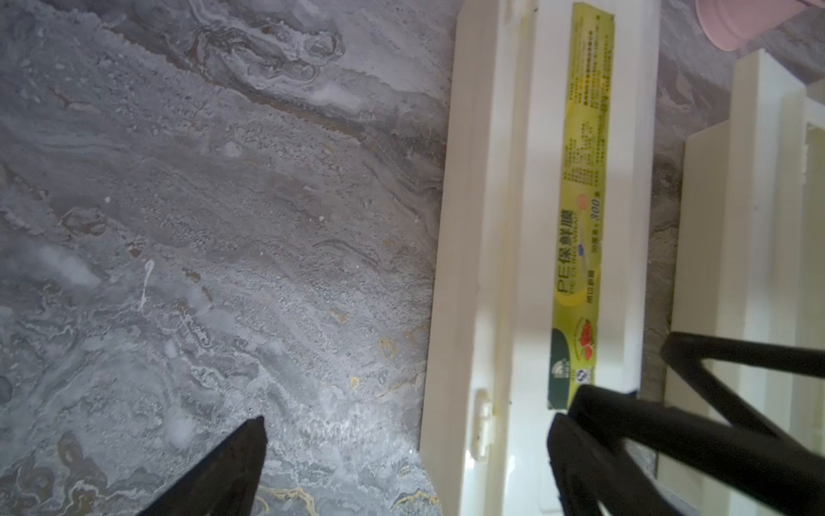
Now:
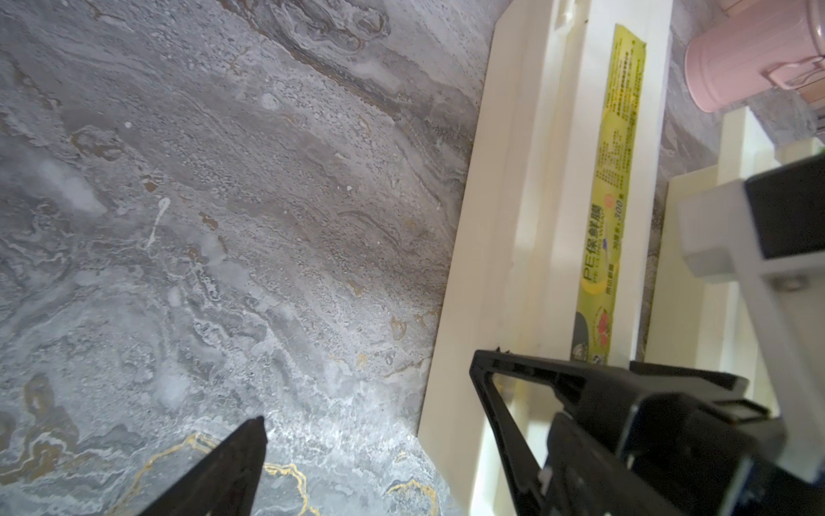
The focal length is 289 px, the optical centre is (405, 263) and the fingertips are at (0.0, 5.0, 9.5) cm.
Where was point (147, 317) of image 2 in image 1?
[149, 371]
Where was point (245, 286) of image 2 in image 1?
[233, 329]
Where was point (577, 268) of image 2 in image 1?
[549, 283]
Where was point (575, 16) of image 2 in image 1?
[524, 6]
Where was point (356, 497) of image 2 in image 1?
[364, 512]
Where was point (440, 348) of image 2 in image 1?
[431, 363]
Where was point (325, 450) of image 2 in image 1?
[329, 471]
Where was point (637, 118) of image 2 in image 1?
[610, 102]
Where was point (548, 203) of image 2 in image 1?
[510, 223]
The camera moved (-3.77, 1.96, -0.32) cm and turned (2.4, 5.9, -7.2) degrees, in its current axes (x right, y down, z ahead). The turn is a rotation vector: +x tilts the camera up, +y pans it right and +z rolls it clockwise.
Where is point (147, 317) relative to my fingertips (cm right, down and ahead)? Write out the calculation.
Same point in image 1: (149, 371)
Lens distortion: small
Without the rotation = (149, 371) rotated by (-2.4, -5.9, 7.2) degrees = (71, 358)
Shift in x = 71 - 147 = -76 px
Pixels from centre = 71 - 405 = -334 px
Depth = (focal length × move right - pixels from centre × move ahead) / shift = (289 × (-3.77) - (-334) × (-0.32)) / (-76) = (-1089.53 - 106.88) / (-76) = -1196.41 / (-76) = 15.7 cm
Right of the camera ≈ -14.0 cm
Down from the camera ≈ 2.8 cm
From the fingertips = (right, down, depth) - fingertips = (-14.0, 2.8, 15.7) - (0.0, 5.0, 9.5) = (-14.0, -2.2, 6.2) cm
Would the fingertips close on that exact spot? no
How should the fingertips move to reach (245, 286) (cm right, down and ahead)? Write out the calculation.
Same point in image 1: (233, 329)
Lens distortion: small
Without the rotation = (233, 329) rotated by (-2.4, -5.9, 7.2) degrees = (180, 321)
Shift in x = 180 - 245 = -65 px
Pixels from centre = 180 - 405 = -225 px
Depth = (focal length × move right - pixels from centre × move ahead) / shift = (289 × (-3.77) - (-225) × (-0.32)) / (-65) = (-1089.53 - 72) / (-65) = -1161.53 / (-65) = 17.9 cm
Right of the camera = (x - centre x) × depth / focal length = (245 - 405) × 17.9 / 289 = -9.9 cm
Down from the camera = (y - centre y) × depth / focal length = (286 - 263) × 17.9 / 289 = 1.4 cm
From the fingertips = (right, down, depth) - fingertips = (-9.9, 1.4, 17.9) - (0.0, 5.0, 9.5) = (-9.9, -3.6, 8.4) cm
Would the fingertips close on that exact spot? no
